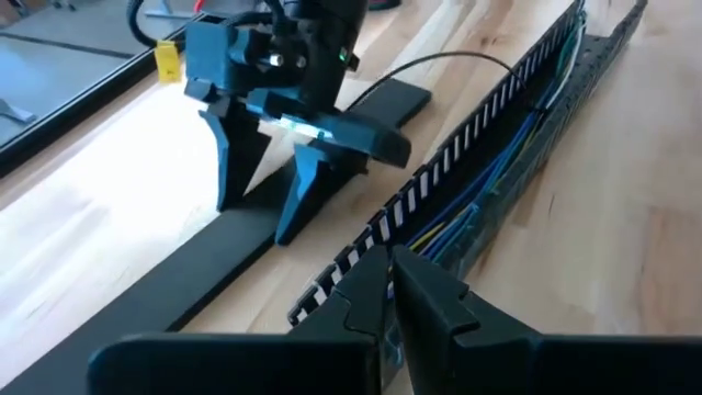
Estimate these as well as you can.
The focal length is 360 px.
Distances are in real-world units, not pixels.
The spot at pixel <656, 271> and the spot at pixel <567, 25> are 10 in apart.
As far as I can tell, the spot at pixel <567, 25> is 13 in from the camera.
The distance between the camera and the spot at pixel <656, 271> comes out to 8 in.
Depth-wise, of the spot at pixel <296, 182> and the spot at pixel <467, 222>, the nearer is the spot at pixel <467, 222>.
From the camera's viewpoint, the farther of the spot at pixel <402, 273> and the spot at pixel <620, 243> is the spot at pixel <620, 243>.
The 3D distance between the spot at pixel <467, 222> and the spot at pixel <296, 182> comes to 5 in.
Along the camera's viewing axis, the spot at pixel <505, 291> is 8 in out.
